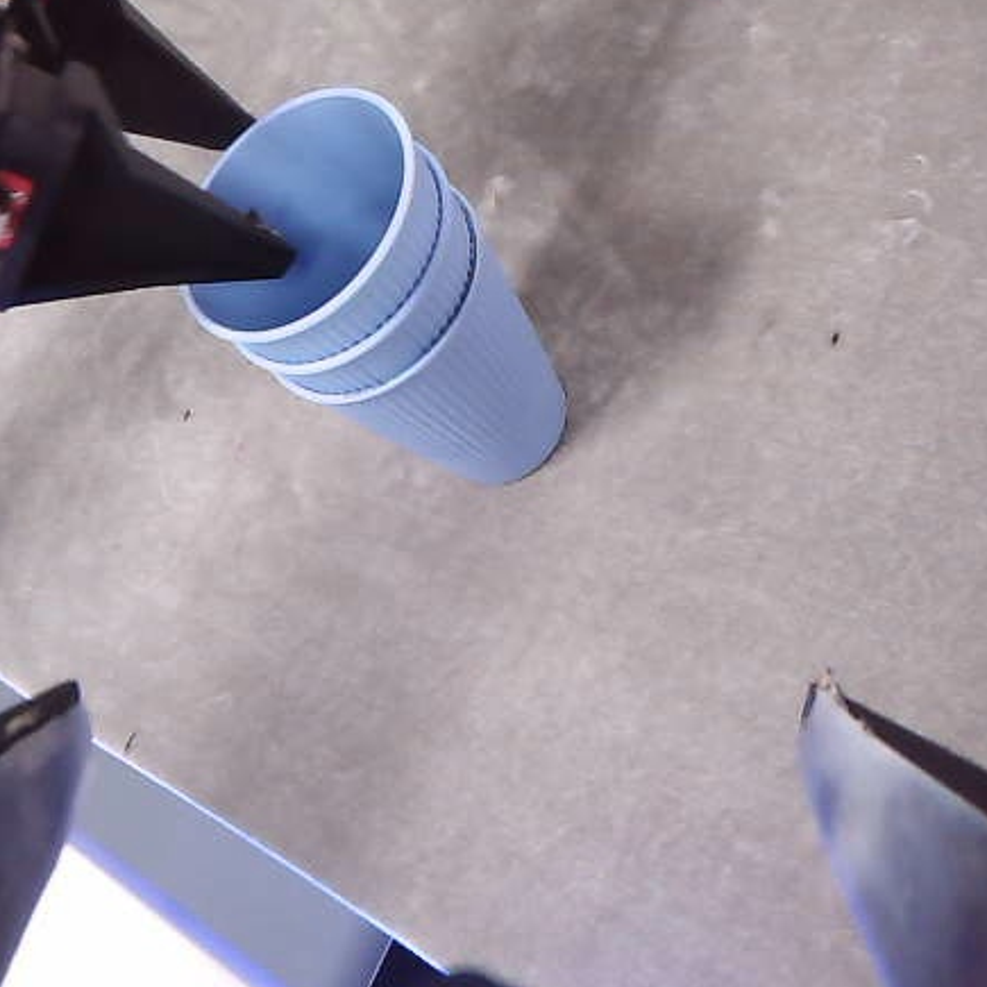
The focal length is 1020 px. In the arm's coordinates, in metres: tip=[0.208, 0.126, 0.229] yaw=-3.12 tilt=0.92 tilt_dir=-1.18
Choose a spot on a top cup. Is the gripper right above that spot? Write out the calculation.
Top cup: pixel (327, 169)
Spot straight below the gripper: (747, 899)
Gap right in the image ≈ -0.081 m
Gap up in the image ≈ 0.204 m
Image right, in the arm's axes = (cos(yaw), sin(yaw)) = (cos(-3.12), sin(-3.12)) = (-1.000, -0.022)
Image up, in the arm's axes = (-sin(yaw), cos(yaw)) = (0.022, -1.000)
Move = gap right × image right + gap up × image up = -0.081 × (-1.000, -0.022) + 0.204 × (0.022, -1.000) = (0.085, -0.202) m
New position = tip + move = (0.208, 0.126) + (0.085, -0.202) = (0.293, -0.076) m
Distance to move = √(0.085² + (-0.202)²) = 0.219 m
Lined up (within 0.02 m)? 0.219 ≥ 0.02, so no
